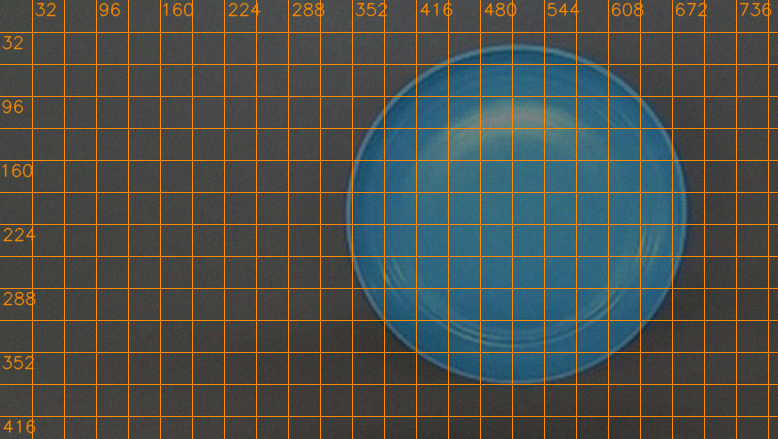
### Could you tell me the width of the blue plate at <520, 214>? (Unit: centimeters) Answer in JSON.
{"estimate_cm": 19.8}

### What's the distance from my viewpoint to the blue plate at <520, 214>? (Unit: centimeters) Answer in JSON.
{"estimate_cm": 56.3}

